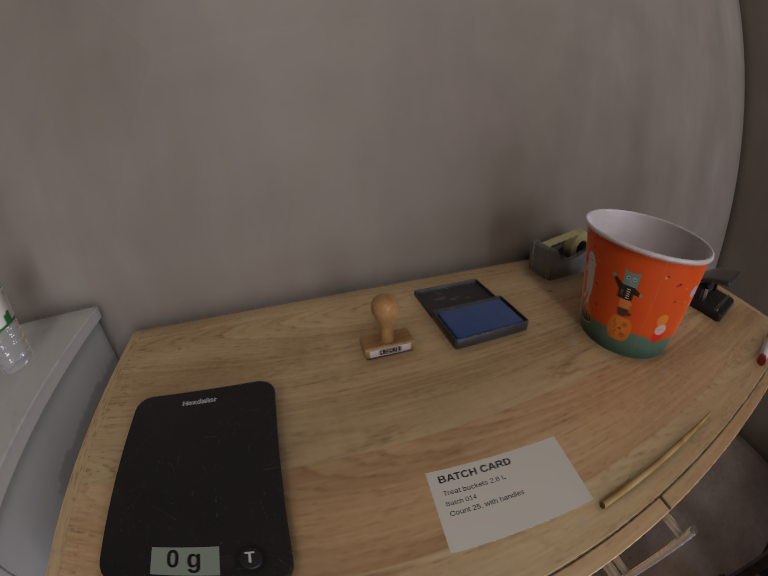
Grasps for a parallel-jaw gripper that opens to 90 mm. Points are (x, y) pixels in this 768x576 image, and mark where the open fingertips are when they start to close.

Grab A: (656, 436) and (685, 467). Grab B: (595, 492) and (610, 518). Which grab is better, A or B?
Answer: A

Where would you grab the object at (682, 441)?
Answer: [[658, 445], [676, 464]]

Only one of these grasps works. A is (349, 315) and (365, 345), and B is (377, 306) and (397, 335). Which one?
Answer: B

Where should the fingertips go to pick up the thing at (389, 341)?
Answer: [[360, 324], [406, 311]]

